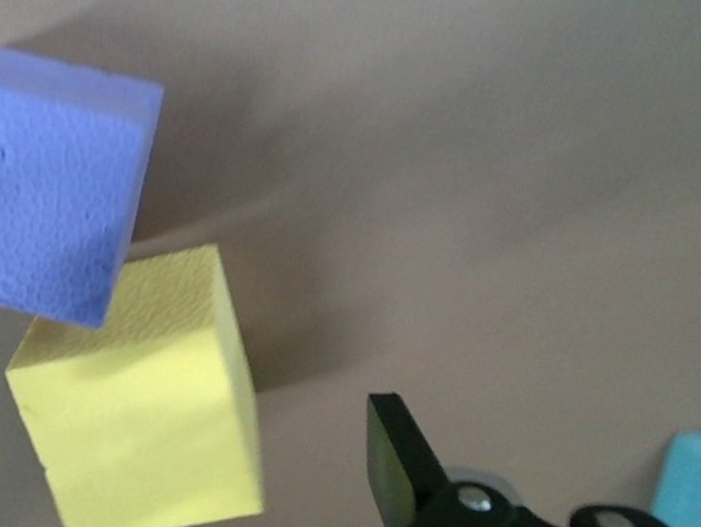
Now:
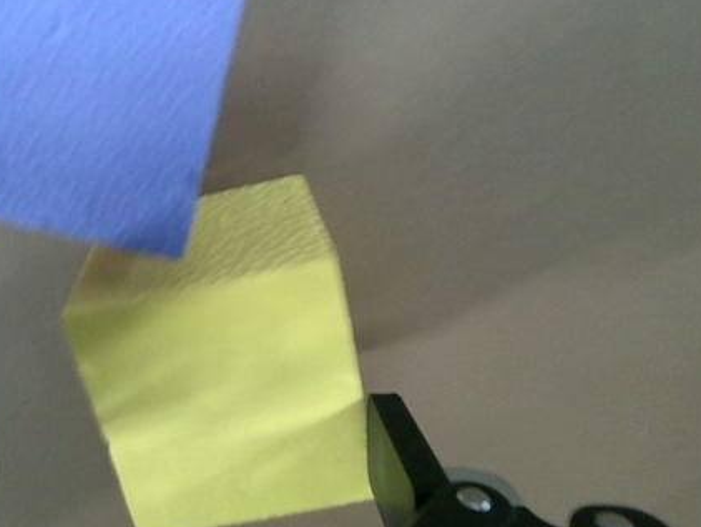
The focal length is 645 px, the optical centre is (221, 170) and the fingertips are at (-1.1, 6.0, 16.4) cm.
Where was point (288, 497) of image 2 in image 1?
[188, 513]
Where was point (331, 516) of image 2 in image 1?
[227, 526]
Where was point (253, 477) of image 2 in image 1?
[160, 497]
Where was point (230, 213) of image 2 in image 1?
[151, 280]
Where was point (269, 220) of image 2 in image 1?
[178, 289]
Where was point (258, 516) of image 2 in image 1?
out of view
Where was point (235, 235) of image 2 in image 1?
[148, 302]
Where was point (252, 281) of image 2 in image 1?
[152, 344]
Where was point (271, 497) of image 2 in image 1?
[175, 513]
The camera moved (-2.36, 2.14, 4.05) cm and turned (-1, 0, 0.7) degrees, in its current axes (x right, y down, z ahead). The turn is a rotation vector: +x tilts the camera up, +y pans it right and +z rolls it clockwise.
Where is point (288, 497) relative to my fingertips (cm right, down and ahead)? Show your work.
In image 1: (188, 513)
Lens distortion: small
With the camera's turn undone = (188, 513) rotated by (1, 0, -0.7) degrees = (192, 499)
Parallax in x = 192 - 288 = -96 px
Pixels from centre = 192 - 221 = -29 px
Depth = (focal length * move right - pixels from centre * move ahead) / parallax = (645 * (-2.36) - (-29) * 4.05) / (-96) = (-1522.2 - (-117.45)) / (-96) = -1404.75 / (-96) = 14.6 cm
Right of the camera = (x - centre x) * depth / focal length = (288 - 221) * 14.6 / 645 = 1.5 cm
Down from the camera = (y - centre y) * depth / focal length = (497 - 170) * 14.6 / 645 = 7.4 cm
Offset = (right, down, depth) - fingertips = (1.5, 7.4, 14.6) - (-1.1, 6.0, 16.4) = (2.6, 1.4, -1.8) cm
Between the fingers? maybe
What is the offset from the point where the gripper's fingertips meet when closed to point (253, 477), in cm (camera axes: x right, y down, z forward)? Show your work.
In image 1: (160, 497)
Lens distortion: small
With the camera's turn undone = (160, 497) rotated by (1, 0, -0.7) degrees = (164, 484)
Parallax in x = 164 - 253 = -89 px
Pixels from centre = 164 - 221 = -57 px
Depth = (focal length * move right - pixels from centre * move ahead) / parallax = (645 * (-2.36) - (-57) * 4.05) / (-89) = (-1522.2 - (-230.85)) / (-89) = -1291.35 / (-89) = 14.5 cm
Right of the camera = (x - centre x) * depth / focal length = (253 - 221) * 14.5 / 645 = 0.7 cm
Down from the camera = (y - centre y) * depth / focal length = (477 - 170) * 14.5 / 645 = 6.9 cm
Offset = (right, down, depth) - fingertips = (0.7, 6.9, 14.5) - (-1.1, 6.0, 16.4) = (1.8, 0.9, -1.9) cm
Between the fingers? yes
